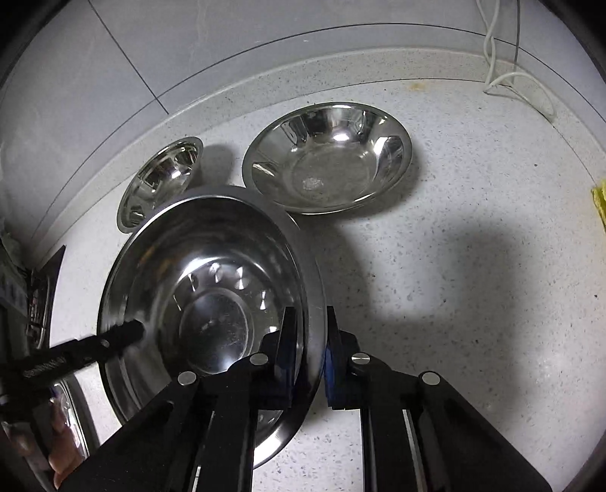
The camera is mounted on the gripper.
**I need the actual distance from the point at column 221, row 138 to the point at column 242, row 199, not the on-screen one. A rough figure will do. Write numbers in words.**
eight inches

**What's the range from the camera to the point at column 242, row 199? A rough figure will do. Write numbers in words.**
five inches

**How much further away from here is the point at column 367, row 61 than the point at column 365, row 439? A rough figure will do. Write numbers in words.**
seven inches

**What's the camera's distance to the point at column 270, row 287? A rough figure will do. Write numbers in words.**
six inches

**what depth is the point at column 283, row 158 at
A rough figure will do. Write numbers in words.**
eight inches

